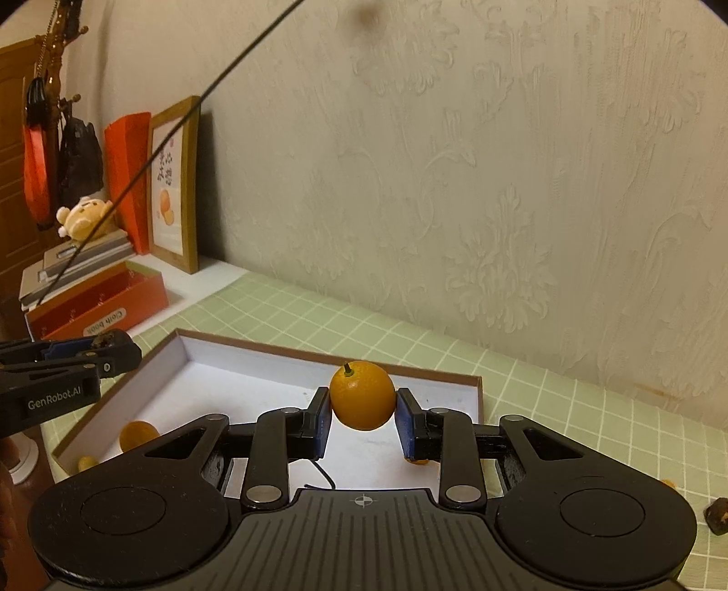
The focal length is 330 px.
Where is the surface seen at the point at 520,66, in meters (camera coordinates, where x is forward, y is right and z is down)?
(0.241, 0.153, -0.242)

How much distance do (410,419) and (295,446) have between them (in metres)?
0.04

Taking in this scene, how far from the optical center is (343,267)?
49.0 cm

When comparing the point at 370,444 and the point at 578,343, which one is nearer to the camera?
the point at 370,444

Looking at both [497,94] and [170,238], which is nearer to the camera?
[497,94]

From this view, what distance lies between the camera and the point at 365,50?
320mm

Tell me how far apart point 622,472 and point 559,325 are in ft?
1.08

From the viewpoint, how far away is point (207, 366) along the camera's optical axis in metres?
0.36

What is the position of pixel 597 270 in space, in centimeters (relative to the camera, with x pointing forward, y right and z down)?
(28.9, 24.0, -4.4)

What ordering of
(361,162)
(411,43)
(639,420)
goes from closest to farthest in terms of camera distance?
(639,420) → (411,43) → (361,162)

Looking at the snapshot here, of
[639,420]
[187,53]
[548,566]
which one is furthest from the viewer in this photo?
[187,53]

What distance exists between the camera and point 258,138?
477 millimetres

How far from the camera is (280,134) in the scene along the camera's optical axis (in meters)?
0.45

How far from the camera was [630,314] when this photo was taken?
0.919 feet

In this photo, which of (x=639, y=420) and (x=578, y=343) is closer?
(x=639, y=420)

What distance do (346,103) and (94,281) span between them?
0.54 metres

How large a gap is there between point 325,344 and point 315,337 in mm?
20

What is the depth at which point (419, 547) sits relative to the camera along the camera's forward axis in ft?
0.14

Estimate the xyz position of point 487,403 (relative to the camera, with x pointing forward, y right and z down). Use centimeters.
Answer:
(30.9, 12.0, 8.8)

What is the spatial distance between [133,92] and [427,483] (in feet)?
3.79

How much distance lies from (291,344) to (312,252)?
176 mm

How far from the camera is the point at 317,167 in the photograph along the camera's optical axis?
0.44 m

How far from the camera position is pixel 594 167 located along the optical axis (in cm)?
24.8
